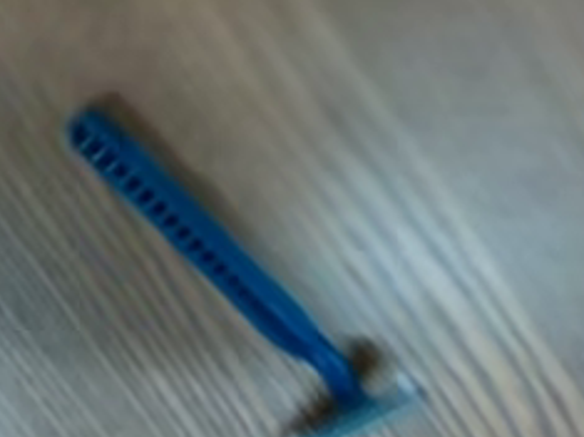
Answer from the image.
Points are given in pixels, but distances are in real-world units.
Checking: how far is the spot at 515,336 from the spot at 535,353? 0.3 in
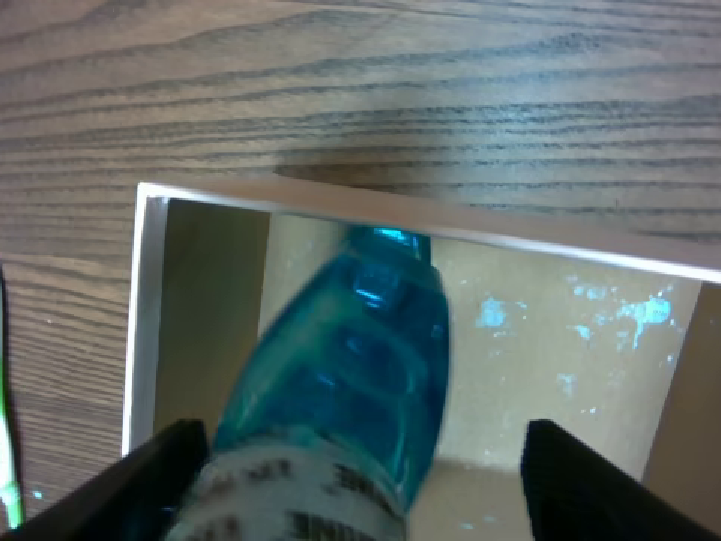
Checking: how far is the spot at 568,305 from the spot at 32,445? 10.9 in
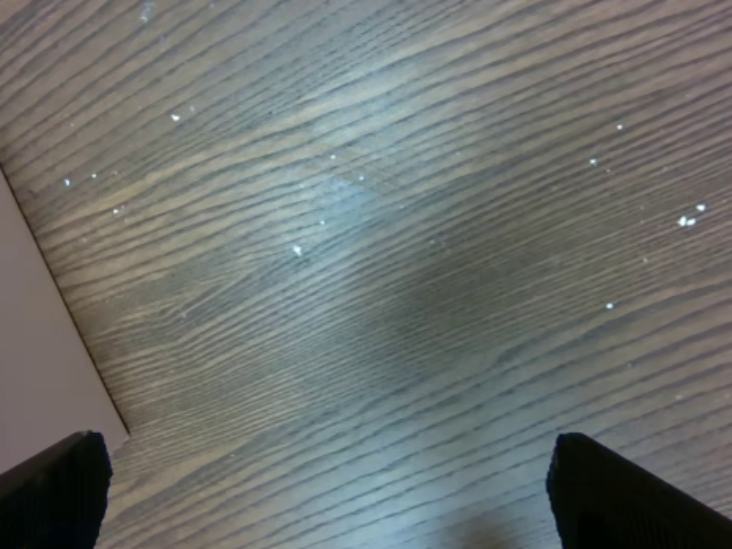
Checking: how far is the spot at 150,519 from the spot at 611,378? 11.3 in
